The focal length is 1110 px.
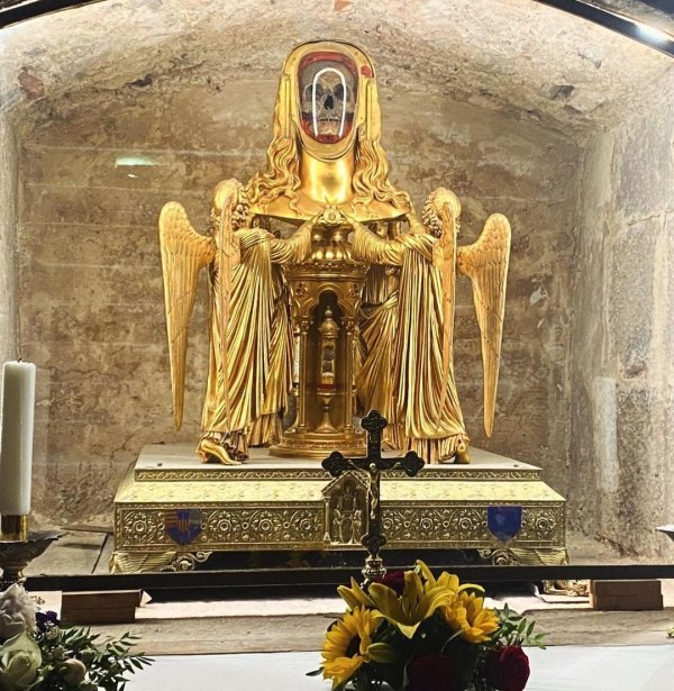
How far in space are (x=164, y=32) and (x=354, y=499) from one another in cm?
231

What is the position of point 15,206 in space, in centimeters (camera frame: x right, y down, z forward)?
(-155, -67, 534)

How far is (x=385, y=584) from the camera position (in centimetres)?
173

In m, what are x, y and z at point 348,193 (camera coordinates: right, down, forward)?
(0.05, -0.65, 4.75)

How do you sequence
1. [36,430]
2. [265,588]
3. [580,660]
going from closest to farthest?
[580,660], [265,588], [36,430]

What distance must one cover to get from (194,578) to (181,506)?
3.38 ft

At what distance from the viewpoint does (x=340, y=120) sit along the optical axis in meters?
4.75

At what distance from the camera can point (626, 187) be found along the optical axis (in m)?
5.14

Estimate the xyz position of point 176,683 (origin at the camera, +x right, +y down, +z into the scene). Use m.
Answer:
(-0.29, 0.62, 2.04)

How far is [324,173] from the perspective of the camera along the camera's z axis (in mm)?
4734

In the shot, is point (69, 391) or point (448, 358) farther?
point (69, 391)

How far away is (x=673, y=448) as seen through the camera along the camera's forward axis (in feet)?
15.1

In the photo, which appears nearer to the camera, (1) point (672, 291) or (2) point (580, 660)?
(2) point (580, 660)

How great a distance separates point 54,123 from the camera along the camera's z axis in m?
5.44

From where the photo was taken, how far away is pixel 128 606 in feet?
11.1

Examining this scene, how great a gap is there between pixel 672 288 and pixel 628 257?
53 cm

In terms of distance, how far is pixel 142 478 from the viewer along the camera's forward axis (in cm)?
410

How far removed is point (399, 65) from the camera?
217 inches

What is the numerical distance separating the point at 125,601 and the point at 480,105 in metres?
3.37

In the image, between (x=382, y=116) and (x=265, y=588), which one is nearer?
(x=265, y=588)

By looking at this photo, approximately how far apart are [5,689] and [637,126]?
14.1 feet

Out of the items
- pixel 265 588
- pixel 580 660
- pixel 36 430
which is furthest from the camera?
pixel 36 430

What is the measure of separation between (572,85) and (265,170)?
1.53 metres
